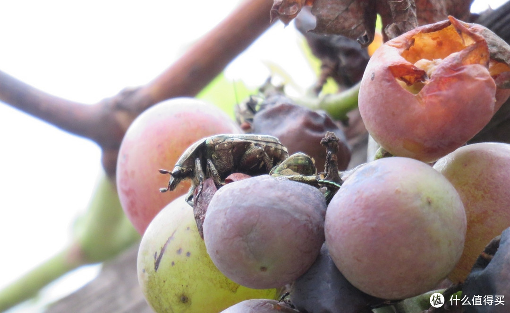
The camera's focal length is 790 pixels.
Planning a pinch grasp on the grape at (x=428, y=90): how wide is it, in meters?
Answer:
about 0.023 m
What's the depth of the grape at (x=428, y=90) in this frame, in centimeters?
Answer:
about 12.1 cm
